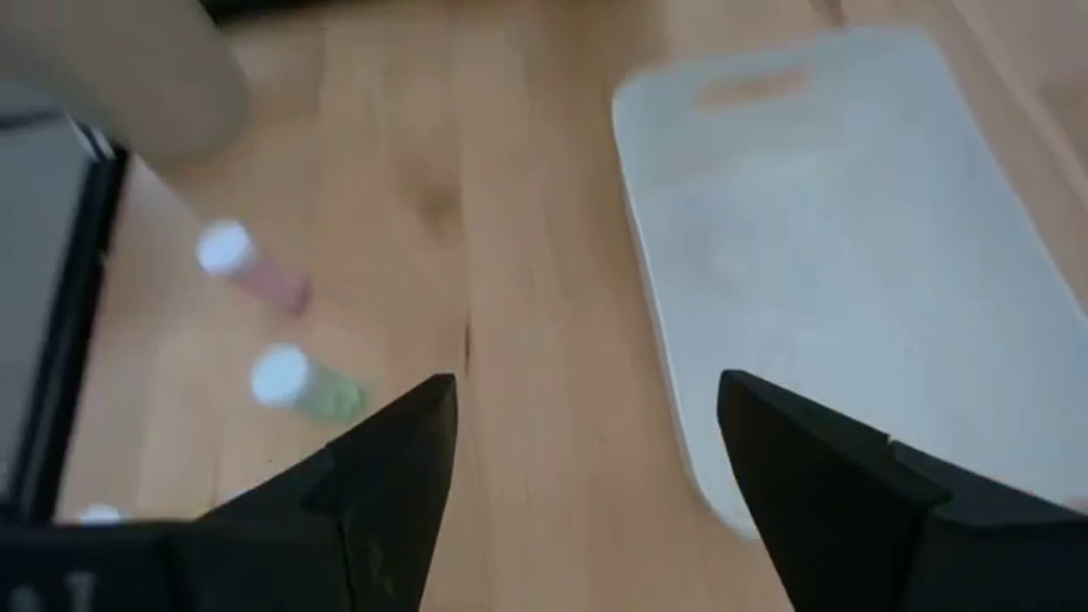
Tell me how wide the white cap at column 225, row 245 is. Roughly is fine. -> It measures about 1 in.
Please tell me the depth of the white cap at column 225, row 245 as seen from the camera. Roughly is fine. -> That's 10 in.
